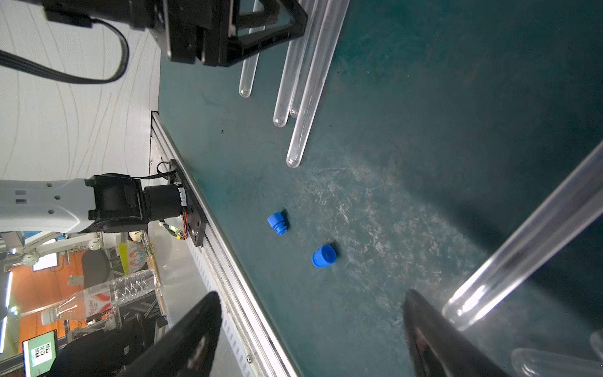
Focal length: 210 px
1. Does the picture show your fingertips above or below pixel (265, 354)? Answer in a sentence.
The fingertips appear above pixel (265, 354) in the picture.
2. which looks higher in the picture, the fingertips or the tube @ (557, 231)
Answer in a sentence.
The tube @ (557, 231) is higher in the picture.
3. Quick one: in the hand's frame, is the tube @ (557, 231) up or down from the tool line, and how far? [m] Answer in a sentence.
In gripper coordinates, the vertical correction needed to align with the tube @ (557, 231) is 0.025 metres up.
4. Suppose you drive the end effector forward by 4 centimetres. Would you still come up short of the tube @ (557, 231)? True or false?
false
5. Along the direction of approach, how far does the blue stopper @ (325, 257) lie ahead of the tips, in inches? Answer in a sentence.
Only counting the approach direction, the blue stopper @ (325, 257) is forward of the fingertip plane by 2.8 inches.
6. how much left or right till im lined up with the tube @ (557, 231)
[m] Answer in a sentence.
The side offset from the fingertips to the tube @ (557, 231) works out to 0.115 metres right.
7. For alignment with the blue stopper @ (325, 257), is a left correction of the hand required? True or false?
false
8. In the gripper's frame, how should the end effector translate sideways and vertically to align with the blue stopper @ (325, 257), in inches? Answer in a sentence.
The sideways and vertical offset from the gripper's axis to the blue stopper @ (325, 257) is 0.5 inches right and 1.7 inches down.
